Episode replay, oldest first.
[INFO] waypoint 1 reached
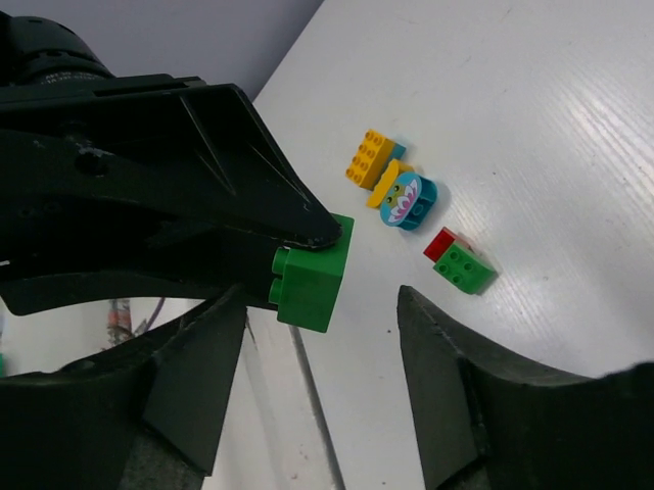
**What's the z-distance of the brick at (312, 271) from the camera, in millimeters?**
129 mm

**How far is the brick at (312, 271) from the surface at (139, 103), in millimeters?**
85 mm

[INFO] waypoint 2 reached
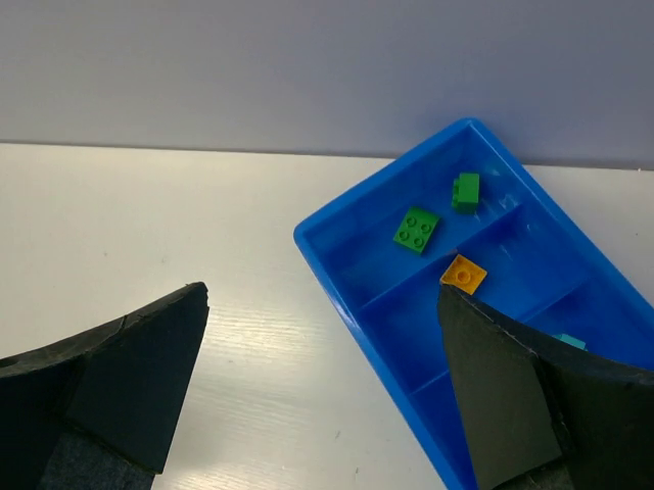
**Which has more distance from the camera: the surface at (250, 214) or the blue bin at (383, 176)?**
The surface at (250, 214)

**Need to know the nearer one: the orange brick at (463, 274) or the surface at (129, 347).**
The surface at (129, 347)

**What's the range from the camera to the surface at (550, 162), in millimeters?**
426 mm

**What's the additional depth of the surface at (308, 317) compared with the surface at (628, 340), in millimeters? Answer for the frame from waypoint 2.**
95 mm

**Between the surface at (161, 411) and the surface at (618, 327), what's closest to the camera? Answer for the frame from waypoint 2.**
The surface at (161, 411)

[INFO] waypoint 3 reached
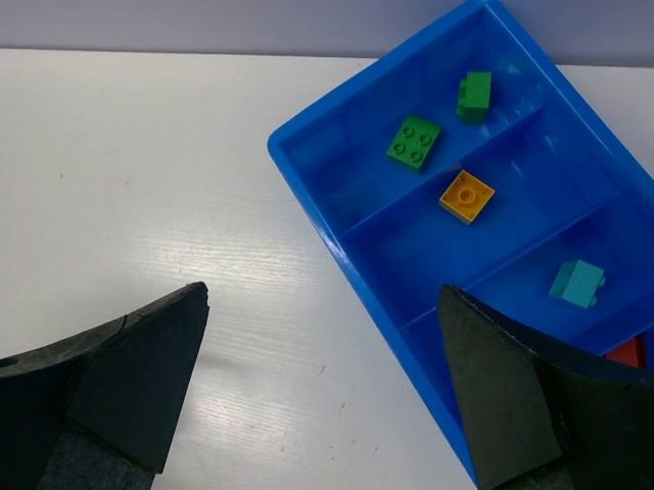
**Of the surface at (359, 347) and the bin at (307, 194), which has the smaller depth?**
The bin at (307, 194)

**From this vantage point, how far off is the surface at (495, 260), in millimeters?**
338 mm

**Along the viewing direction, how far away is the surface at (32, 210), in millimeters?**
433 mm

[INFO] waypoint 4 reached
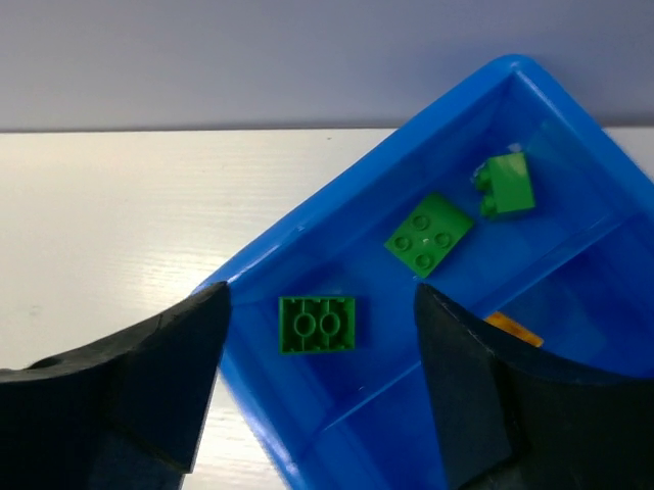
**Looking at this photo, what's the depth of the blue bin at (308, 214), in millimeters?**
187 mm

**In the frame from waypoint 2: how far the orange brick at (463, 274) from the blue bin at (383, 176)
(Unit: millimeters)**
121 mm

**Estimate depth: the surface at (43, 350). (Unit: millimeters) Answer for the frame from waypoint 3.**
85 mm

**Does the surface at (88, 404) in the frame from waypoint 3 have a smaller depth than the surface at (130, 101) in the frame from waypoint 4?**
Yes

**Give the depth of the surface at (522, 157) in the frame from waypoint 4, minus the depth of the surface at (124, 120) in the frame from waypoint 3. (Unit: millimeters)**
-212 mm

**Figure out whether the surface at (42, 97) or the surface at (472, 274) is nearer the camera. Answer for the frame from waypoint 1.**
The surface at (42, 97)

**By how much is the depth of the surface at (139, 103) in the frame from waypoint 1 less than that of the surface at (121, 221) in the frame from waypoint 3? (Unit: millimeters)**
272 mm

